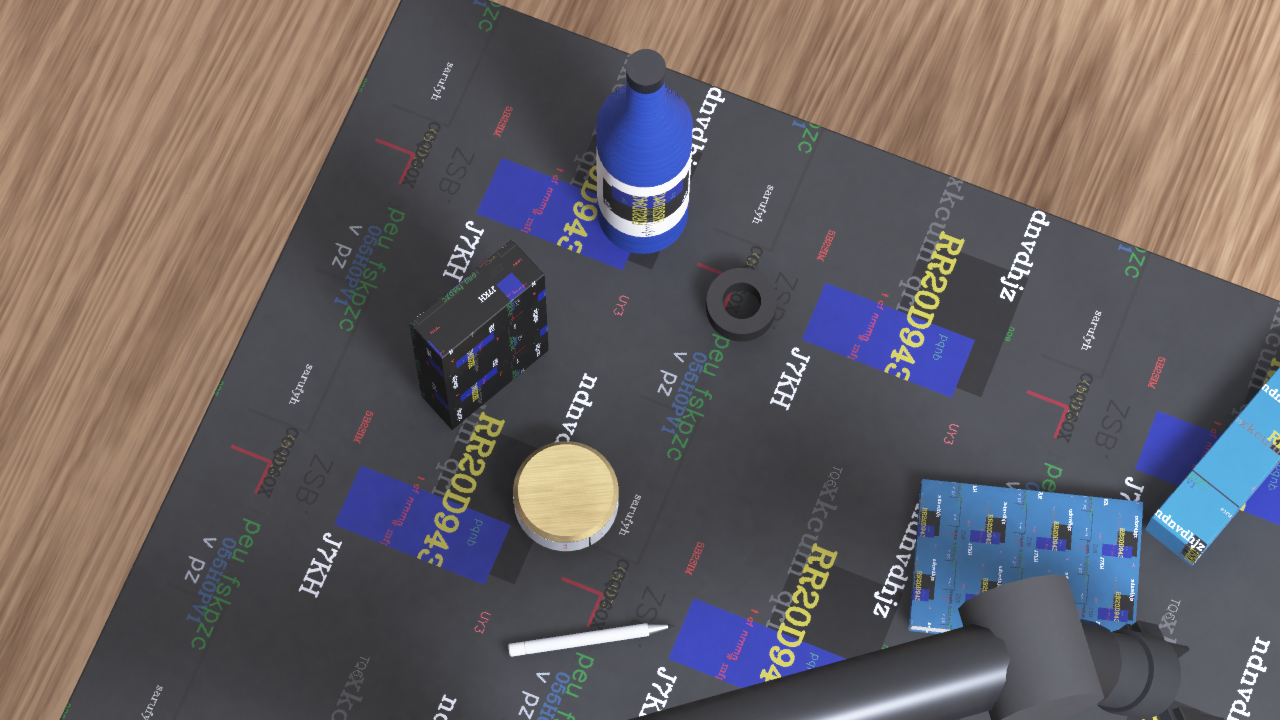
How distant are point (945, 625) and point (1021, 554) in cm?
8.6

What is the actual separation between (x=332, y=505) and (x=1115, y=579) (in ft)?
2.084

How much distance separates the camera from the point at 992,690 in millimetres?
2477

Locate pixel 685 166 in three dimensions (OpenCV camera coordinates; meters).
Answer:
(0.036, -0.154, 2.746)

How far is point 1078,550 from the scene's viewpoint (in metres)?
2.782

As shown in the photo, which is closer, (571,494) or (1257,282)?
(571,494)

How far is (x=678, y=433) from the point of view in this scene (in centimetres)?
283.0

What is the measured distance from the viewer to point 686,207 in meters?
2.848

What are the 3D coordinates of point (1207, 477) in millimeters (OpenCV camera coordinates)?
(457, 95, 2782)

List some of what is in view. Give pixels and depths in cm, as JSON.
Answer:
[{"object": "pen", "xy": [585, 638], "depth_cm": 276.4}]

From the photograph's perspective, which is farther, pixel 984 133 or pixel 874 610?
pixel 984 133

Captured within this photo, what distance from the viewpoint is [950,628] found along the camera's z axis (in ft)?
9.056

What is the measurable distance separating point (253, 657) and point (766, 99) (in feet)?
3.931

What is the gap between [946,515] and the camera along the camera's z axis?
279.0 cm

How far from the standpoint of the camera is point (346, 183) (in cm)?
289.8

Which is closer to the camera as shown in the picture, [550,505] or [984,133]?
[550,505]

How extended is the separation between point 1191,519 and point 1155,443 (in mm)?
87

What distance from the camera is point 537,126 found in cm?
291.6
